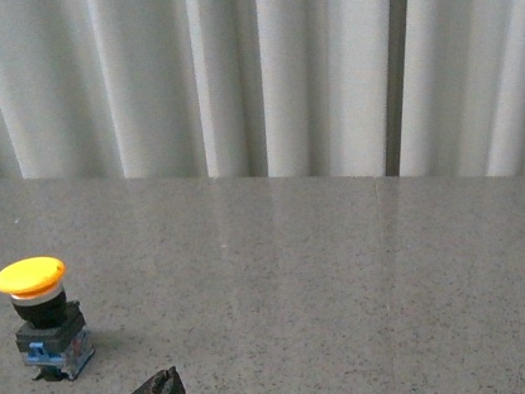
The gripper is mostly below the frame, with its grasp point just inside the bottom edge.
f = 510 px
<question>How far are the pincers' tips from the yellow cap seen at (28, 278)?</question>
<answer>Looks like 27.6 centimetres.</answer>
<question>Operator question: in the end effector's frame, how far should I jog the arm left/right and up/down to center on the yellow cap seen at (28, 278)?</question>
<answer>Shift 19.0 centimetres left and 8.6 centimetres down.</answer>
